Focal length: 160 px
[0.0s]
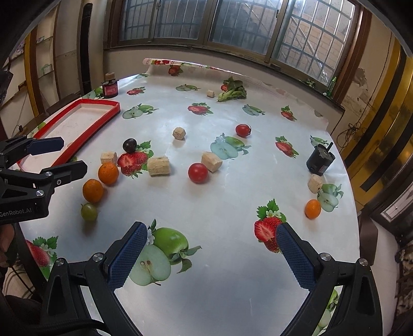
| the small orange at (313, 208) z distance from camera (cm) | 24.0 |
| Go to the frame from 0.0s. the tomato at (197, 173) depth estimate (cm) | 24.8 |
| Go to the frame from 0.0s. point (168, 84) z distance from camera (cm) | 54.4 |
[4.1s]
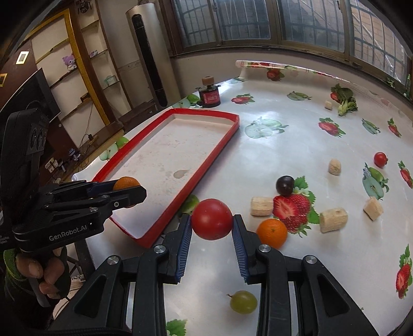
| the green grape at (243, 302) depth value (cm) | 11.7 |
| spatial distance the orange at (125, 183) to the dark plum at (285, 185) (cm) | 19.7 |
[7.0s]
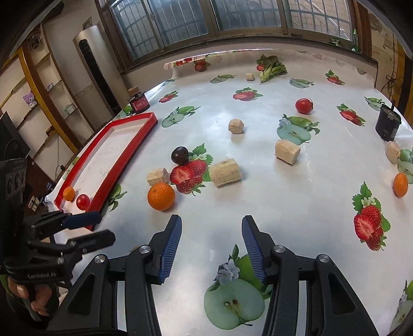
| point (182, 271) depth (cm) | 14.9 |
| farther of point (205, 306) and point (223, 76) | point (223, 76) |
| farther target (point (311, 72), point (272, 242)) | point (311, 72) |
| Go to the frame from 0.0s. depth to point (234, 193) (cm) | 26.3 |
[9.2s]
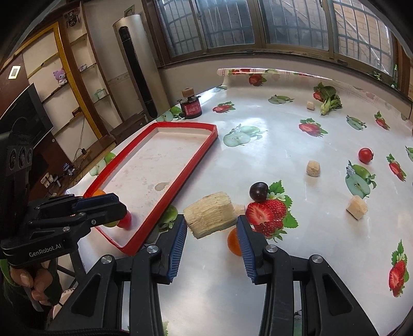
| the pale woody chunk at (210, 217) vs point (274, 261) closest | point (274, 261) |
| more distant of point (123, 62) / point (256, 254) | point (123, 62) |
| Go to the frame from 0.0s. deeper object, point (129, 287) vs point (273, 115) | point (273, 115) |
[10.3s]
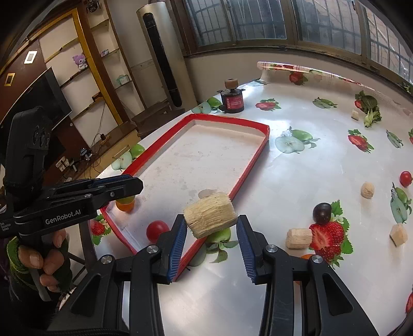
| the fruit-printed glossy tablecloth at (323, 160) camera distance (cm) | 22.8 |
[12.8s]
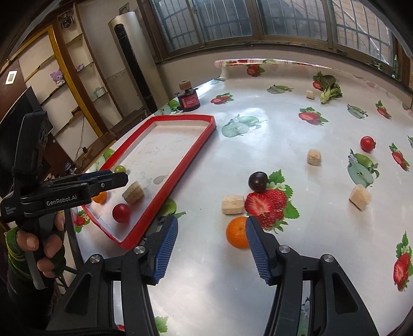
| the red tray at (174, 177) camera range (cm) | 24.0 |
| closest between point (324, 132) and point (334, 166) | point (334, 166) |
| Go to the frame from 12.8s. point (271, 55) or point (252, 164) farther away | point (271, 55) |
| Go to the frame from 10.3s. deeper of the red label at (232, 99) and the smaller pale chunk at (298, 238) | red label |
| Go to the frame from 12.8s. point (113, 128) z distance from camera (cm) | 140.6 |
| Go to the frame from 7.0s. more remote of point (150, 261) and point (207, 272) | point (207, 272) |
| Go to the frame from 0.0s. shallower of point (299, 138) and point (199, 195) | point (199, 195) |
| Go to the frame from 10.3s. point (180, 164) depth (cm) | 29.5 |
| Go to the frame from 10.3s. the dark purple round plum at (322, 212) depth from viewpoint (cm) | 15.5 |
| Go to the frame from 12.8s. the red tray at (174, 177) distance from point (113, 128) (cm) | 161.4 |
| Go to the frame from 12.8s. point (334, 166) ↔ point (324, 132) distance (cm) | 9.6 |
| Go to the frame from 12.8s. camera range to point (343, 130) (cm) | 24.9 |
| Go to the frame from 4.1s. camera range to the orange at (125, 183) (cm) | 16.1 |
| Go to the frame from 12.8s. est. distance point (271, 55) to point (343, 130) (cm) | 115.0 |
